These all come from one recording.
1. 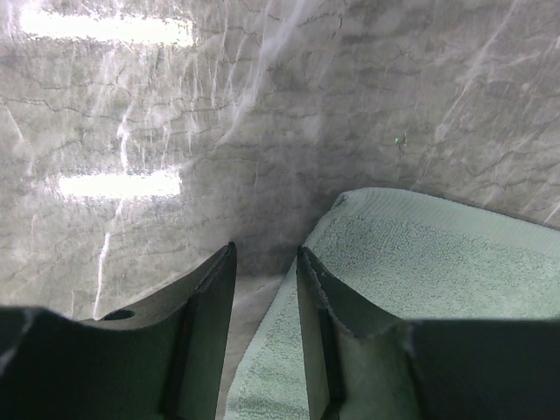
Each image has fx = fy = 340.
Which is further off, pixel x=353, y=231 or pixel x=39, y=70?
pixel x=353, y=231

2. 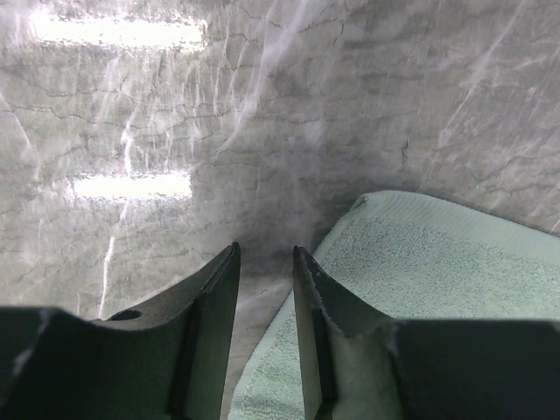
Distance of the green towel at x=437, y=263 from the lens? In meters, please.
approximately 0.162 m

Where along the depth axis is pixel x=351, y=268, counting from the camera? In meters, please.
approximately 0.159 m

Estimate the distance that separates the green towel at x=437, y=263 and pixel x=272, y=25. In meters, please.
approximately 0.126 m

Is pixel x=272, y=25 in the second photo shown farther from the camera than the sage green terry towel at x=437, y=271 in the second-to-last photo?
no

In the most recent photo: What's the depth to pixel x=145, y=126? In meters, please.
approximately 0.127 m

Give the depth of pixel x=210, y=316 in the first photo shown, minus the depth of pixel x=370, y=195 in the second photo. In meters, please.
-0.047 m

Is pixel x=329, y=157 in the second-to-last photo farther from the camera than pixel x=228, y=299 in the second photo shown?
yes

